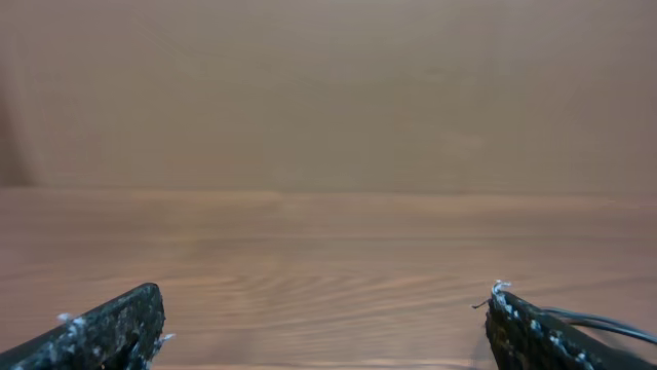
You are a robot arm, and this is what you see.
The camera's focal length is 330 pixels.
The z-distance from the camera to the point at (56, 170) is 609 mm.
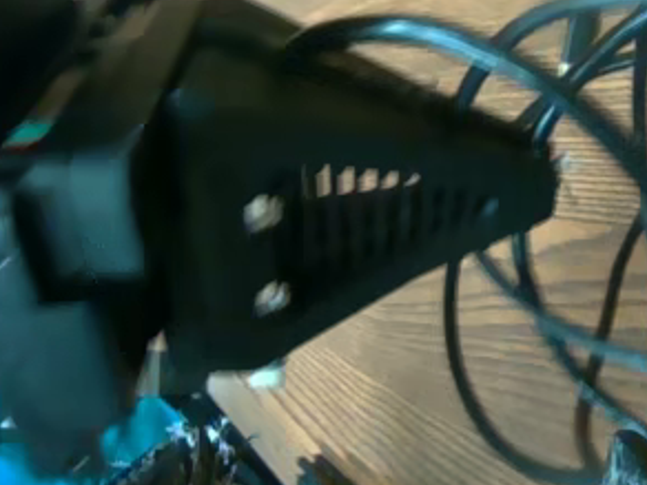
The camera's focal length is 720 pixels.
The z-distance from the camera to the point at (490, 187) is 143 mm.
